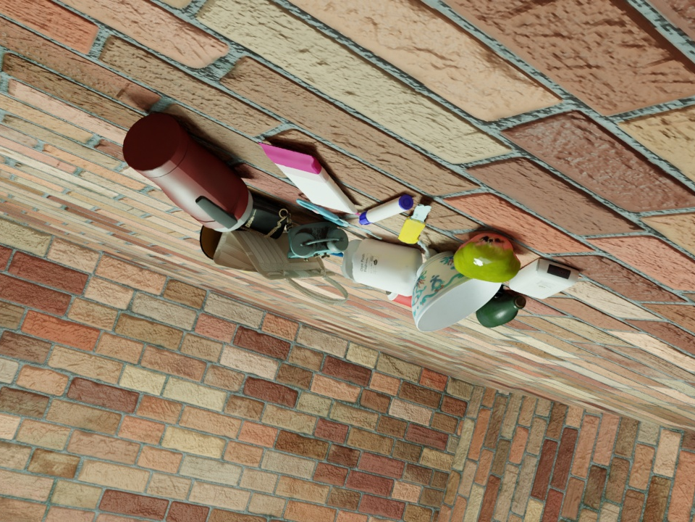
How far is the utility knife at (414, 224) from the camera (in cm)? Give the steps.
Opposite edges: (423, 204), (405, 243)
Real size parallel to the image plane ~ 5.7 cm
Size in the image = sqrt((423 - 405)**2 + (243 - 204)**2) = 43 px
Focal length ~ 660 px
Distance = focal length * real size / size in the image = 660 * 5.7 / 43 = 87.5 cm
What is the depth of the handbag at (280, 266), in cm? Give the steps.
Opposite edges: (200, 239), (348, 293)
Real size parallel to the image plane ~ 25.3 cm
Size in the image = sqrt((348 - 200)**2 + (293 - 239)**2) = 158 px
Distance = focal length * real size / size in the image = 660 * 25.3 / 158 = 105.7 cm
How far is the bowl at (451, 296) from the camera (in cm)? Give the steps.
Opposite edges: (452, 254), (413, 319)
Real size parallel to the image plane ~ 11.2 cm
Size in the image = sqrt((452 - 413)**2 + (319 - 254)**2) = 76 px
Distance = focal length * real size / size in the image = 660 * 11.2 / 76 = 97.3 cm
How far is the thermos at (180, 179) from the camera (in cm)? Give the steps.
Opposite edges: (132, 125), (244, 224)
Real size parallel to the image plane ~ 19.2 cm
Size in the image = sqrt((244 - 132)**2 + (224 - 125)**2) = 149 px
Distance = focal length * real size / size in the image = 660 * 19.2 / 149 = 85.0 cm
